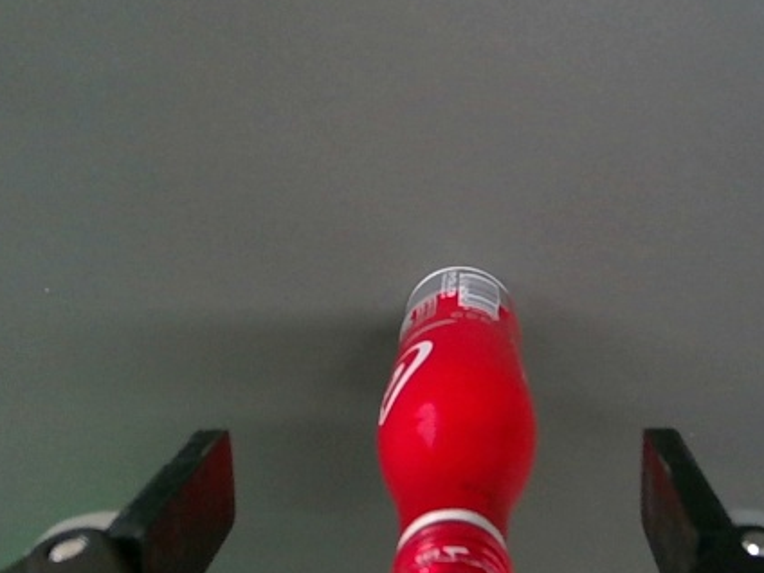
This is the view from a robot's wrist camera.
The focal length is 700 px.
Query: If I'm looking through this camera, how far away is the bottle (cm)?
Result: 19.1
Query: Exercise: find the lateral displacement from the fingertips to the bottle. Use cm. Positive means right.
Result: +0.5
